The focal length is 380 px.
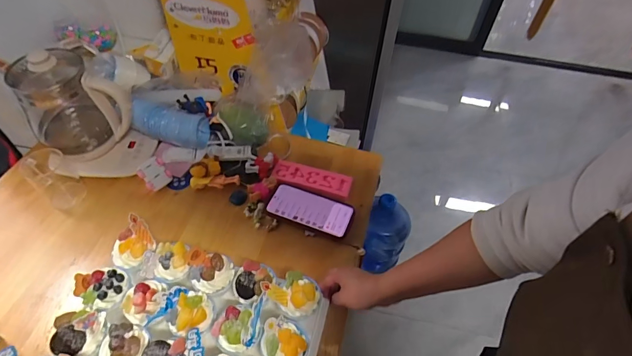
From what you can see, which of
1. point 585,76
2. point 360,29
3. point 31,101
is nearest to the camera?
point 31,101

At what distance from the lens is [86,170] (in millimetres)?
759

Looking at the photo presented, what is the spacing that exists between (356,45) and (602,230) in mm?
1534

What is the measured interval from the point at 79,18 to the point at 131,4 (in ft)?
0.426

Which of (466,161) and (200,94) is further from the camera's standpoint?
(466,161)

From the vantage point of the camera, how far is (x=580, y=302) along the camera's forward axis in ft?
0.763

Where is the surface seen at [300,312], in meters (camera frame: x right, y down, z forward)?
(-0.022, 0.200, 0.563)

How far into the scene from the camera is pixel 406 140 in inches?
73.82

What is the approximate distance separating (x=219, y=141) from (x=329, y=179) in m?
0.248

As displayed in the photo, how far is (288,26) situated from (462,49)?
2.086m

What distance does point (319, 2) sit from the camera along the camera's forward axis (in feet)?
4.544

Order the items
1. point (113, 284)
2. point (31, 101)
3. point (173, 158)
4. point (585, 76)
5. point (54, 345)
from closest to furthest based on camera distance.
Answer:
1. point (54, 345)
2. point (113, 284)
3. point (31, 101)
4. point (173, 158)
5. point (585, 76)

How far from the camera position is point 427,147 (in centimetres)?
189.6

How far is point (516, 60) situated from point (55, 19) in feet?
8.053

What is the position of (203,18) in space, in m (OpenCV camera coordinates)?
(-0.218, -0.308, 0.731)

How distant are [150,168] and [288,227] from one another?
300mm

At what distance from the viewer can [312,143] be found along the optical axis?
0.874 meters

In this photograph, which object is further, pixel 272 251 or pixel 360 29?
pixel 360 29

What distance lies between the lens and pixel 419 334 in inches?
52.55

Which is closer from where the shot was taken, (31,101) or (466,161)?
(31,101)

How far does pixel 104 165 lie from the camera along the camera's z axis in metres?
0.765

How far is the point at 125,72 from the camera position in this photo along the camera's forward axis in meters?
0.778

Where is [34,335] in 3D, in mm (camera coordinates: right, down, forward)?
(-432, 241, 581)
